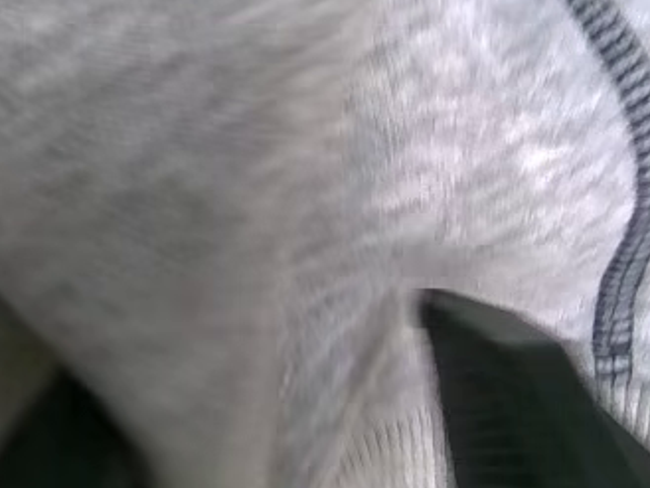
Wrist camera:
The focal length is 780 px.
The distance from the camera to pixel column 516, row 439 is 7.5 cm.
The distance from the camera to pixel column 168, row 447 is 6.8 cm.
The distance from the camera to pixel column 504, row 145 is 9.5 cm.
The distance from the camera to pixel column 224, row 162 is 6.6 cm.
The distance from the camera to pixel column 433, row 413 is 9.5 cm.
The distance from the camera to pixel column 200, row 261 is 6.6 cm.
